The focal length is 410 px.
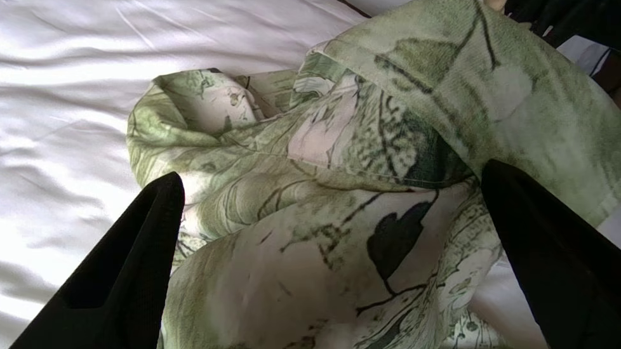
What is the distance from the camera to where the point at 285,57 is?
410 mm

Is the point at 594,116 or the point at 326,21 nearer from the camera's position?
the point at 594,116

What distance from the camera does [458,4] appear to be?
0.11 meters

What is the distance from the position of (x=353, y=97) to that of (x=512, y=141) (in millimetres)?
46

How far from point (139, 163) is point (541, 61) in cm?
22.8

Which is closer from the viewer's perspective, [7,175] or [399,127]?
[399,127]

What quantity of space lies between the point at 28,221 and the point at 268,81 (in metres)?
0.22

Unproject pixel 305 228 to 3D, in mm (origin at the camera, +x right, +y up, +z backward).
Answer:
(-1, -15, -111)

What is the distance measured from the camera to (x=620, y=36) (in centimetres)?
19.8

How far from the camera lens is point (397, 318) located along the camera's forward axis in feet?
0.39

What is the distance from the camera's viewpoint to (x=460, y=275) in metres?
0.14

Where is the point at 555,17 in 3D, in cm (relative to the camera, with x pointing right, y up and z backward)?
(10.4, 6.7, -18.3)

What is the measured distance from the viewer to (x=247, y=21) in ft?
1.40

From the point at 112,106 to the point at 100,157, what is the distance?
5.0cm

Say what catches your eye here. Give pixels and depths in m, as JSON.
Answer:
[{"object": "shirt", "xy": [302, 268], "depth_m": 0.107}]

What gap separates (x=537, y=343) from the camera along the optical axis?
0.33 m

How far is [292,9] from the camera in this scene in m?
0.46

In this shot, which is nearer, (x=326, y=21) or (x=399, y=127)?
(x=399, y=127)
